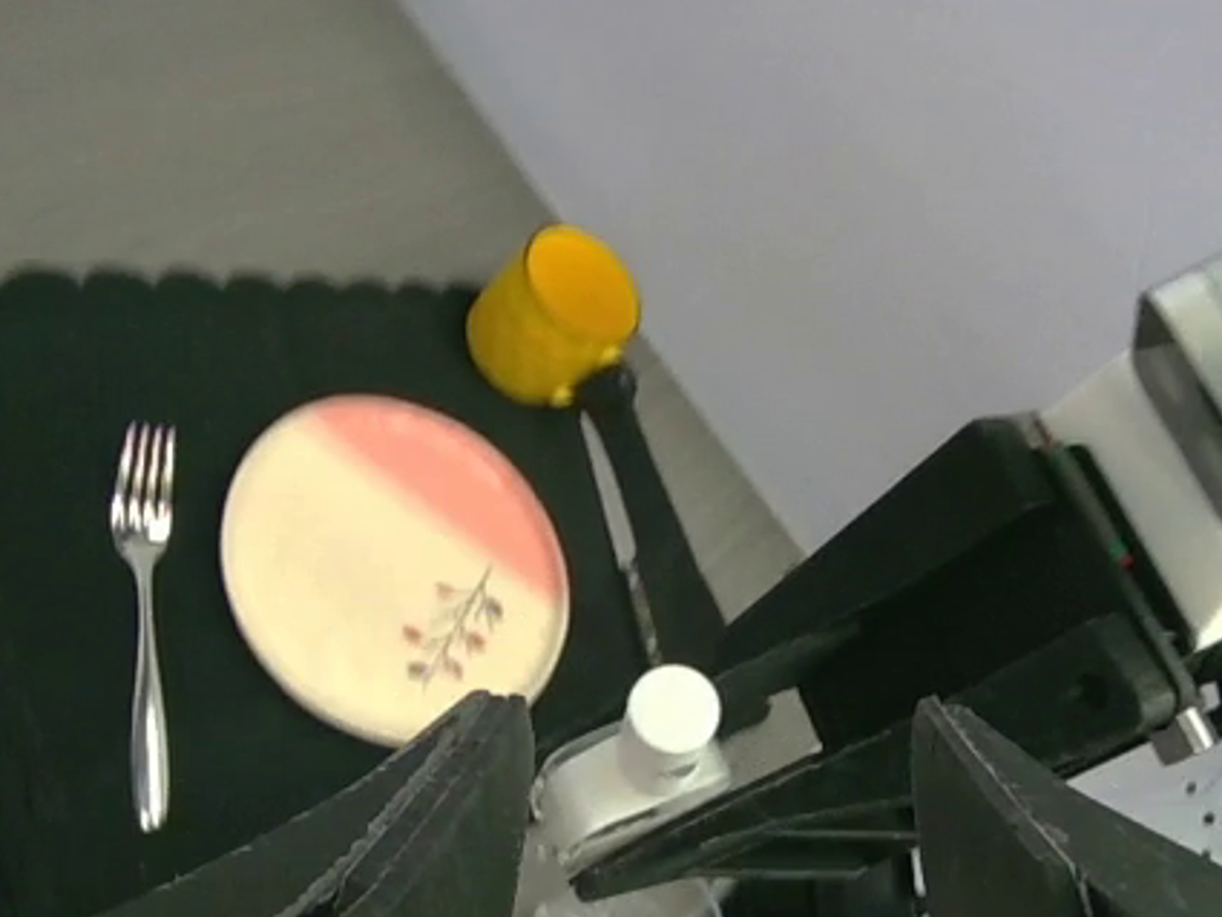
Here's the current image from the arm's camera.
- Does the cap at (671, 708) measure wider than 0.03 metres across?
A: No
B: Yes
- A
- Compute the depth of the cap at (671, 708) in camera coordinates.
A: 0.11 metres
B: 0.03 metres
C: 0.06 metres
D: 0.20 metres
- D
